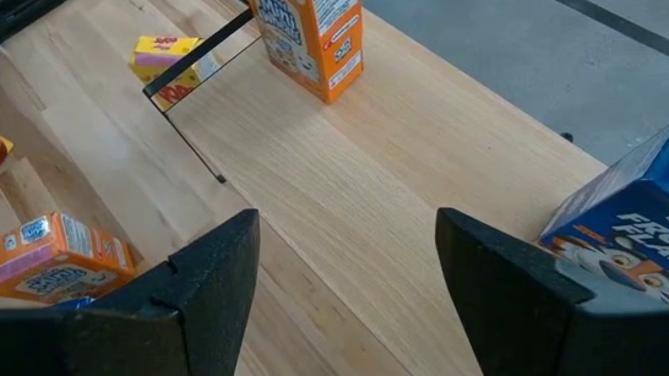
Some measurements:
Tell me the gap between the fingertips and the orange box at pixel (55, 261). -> 12.7 in
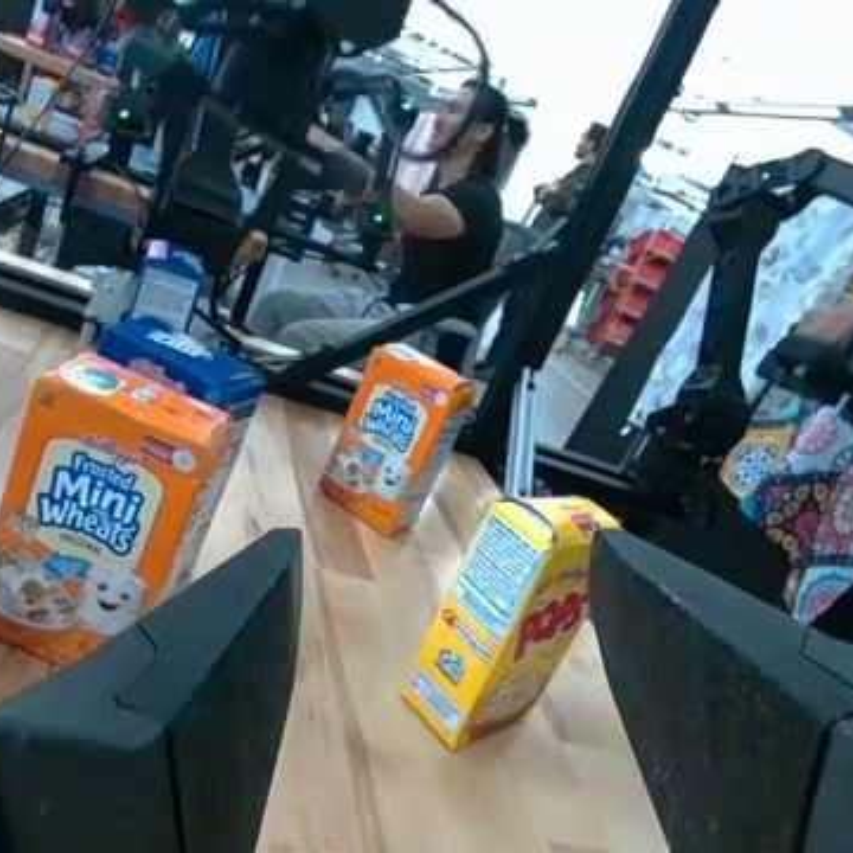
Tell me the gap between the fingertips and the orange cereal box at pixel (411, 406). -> 17.7 in
